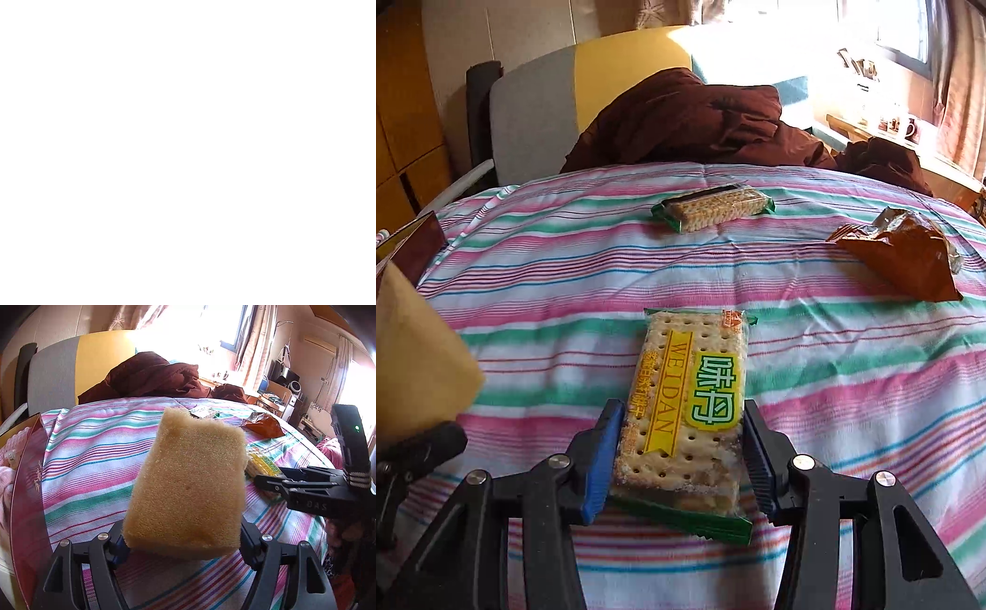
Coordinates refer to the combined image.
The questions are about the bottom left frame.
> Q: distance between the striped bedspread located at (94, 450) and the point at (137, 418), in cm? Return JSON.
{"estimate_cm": 12.6}
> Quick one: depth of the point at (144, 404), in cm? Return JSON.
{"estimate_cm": 31.9}
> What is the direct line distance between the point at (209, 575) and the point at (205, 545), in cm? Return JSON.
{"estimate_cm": 5.4}
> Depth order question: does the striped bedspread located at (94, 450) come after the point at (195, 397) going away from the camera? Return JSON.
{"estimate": false}
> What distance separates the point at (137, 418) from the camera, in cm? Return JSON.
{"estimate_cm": 25.9}
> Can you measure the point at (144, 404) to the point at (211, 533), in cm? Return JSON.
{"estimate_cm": 33.7}
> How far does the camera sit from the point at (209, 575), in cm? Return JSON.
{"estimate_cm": 8.7}
